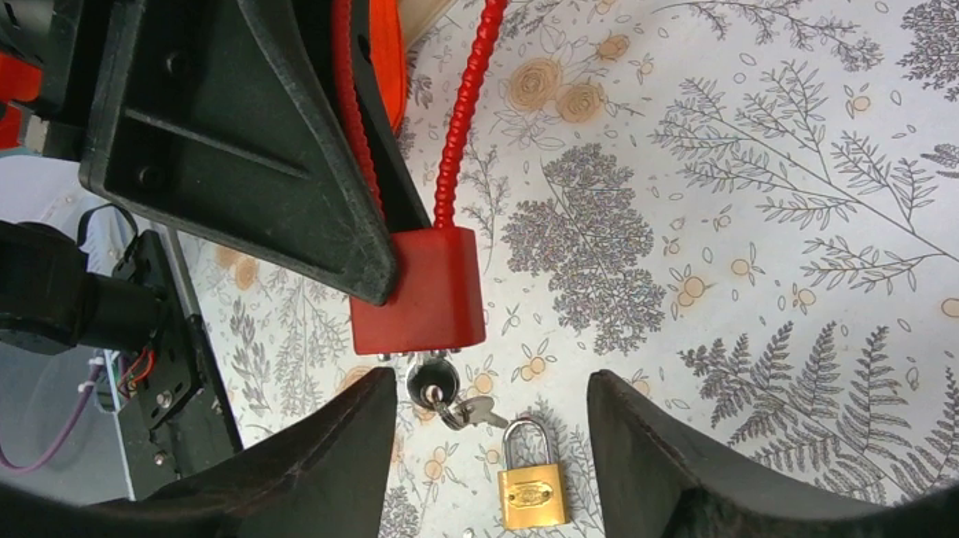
**Question:** does the gripper need to shift right to line up with the short brass padlock at (x=531, y=483)
**Answer:** Yes

**Question:** does the gripper need to shift right to line up with the red lock at (x=430, y=319)
**Answer:** No

**Question:** what's the forward distance to the short brass padlock at (x=531, y=483) from the fingertips along the gripper's axis
Round it.
**Answer:** Estimated 5 cm.

**Question:** Estimate how far from the lens the red lock at (x=430, y=319) is. Round it.
**Answer:** Estimated at 15 cm.

